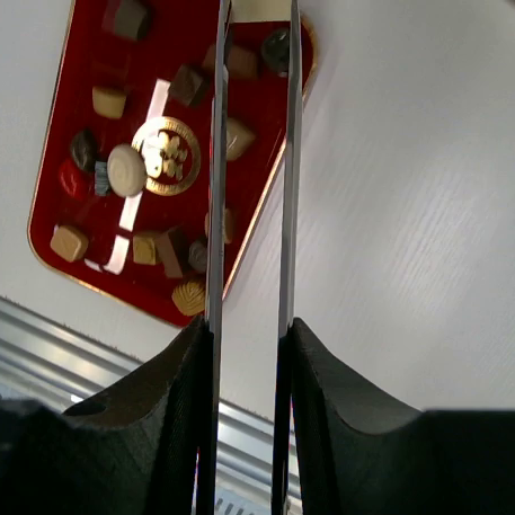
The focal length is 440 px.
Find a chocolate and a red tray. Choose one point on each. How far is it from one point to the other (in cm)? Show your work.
Chocolate: pixel (82, 147), depth: about 32.6 cm
Red tray: pixel (95, 59), depth: about 31.1 cm
Gap across the image: about 6.0 cm
Depth gap = 32.6 - 31.1 = 1.5 cm
Distance = sqrt(gap across the image^2 + depth gap^2) = sqrt(6.0^2 + 1.5^2) = 6.2 cm
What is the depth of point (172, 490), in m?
0.070
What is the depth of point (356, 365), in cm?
35.4
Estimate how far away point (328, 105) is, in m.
0.295
